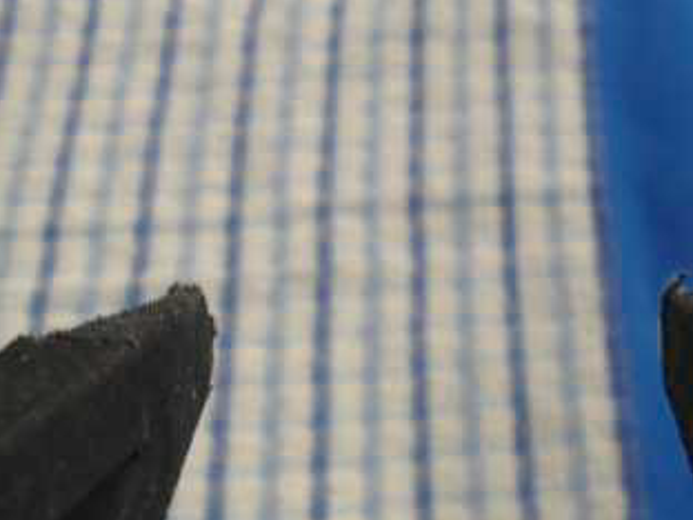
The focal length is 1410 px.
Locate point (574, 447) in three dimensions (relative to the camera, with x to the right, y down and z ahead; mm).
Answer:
(59, 49, 362)

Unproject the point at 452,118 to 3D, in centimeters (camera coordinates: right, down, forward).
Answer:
(3.2, -4.3, 42.8)

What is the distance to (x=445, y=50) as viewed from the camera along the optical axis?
443mm

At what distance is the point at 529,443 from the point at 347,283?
0.07 metres

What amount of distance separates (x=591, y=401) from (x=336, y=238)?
0.09 metres

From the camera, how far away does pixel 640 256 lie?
39.6 cm

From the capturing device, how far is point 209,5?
0.46m

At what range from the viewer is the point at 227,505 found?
0.36 meters

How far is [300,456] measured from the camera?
36.5 cm

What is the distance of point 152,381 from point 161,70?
0.31 m

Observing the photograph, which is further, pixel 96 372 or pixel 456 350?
pixel 456 350

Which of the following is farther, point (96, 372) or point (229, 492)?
point (229, 492)

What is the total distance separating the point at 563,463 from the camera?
14.17 inches

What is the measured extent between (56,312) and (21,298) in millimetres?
12

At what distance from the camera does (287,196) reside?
415mm

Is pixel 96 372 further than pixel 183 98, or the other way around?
pixel 183 98

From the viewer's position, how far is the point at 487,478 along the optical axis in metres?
0.36

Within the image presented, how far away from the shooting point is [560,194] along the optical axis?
0.41 m

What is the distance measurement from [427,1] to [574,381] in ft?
0.48

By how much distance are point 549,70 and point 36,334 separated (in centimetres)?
17.4

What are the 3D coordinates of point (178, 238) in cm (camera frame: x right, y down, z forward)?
(-4.8, -0.6, 40.8)
